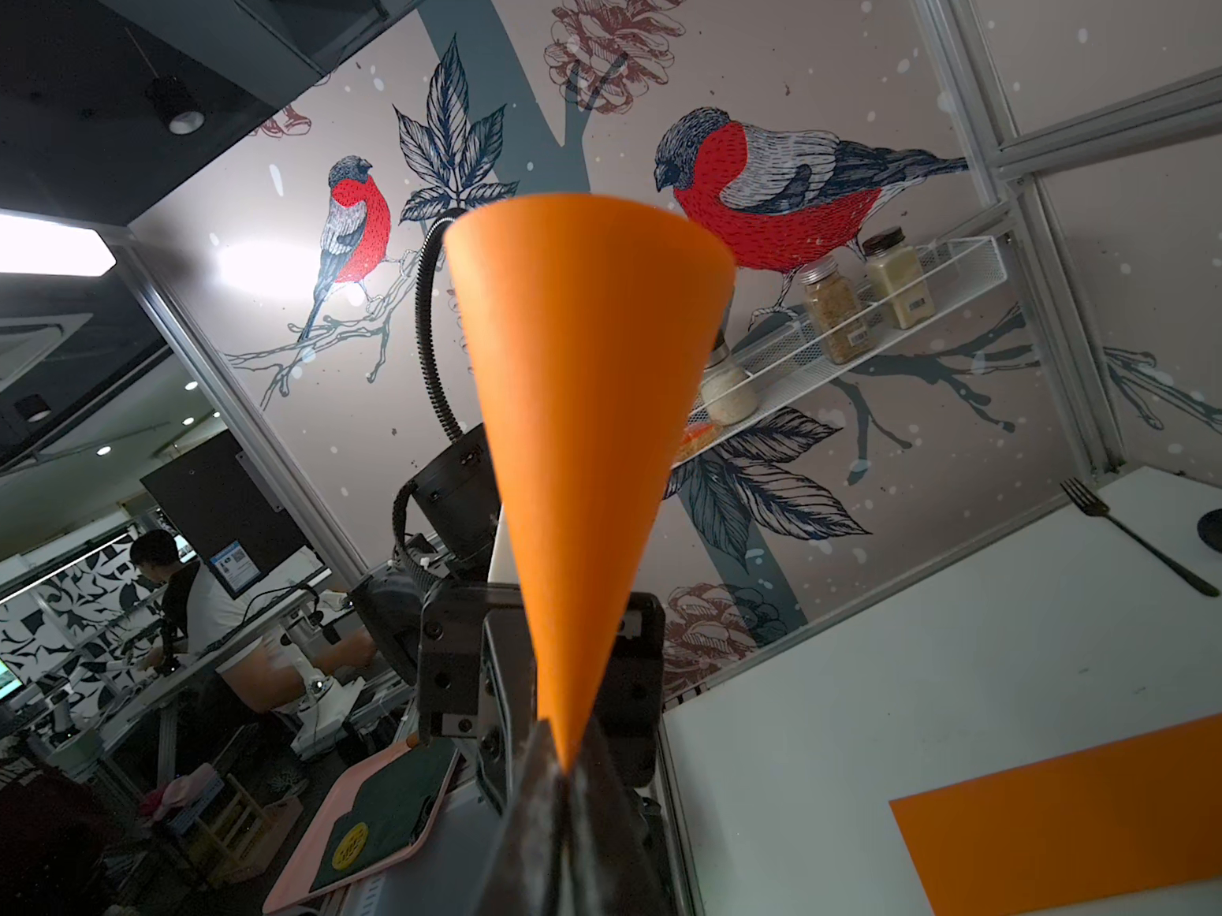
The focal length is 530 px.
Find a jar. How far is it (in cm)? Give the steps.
Pixel: (895, 267)
Edges: (879, 234), (917, 322)
Size in pixels = sqrt((917 - 879)^2 + (322 - 234)^2) = 96 px
Actual size ≈ 10.7 cm
Depth = focal length * actual size / size in pixels = 530 * 10.7 / 96 = 59.1 cm
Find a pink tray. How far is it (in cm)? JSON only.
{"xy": [311, 845], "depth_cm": 97.4}
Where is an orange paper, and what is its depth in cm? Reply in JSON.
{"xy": [1173, 806], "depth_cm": 41.3}
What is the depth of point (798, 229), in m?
0.712
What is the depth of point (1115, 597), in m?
0.567
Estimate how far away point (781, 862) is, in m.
0.533
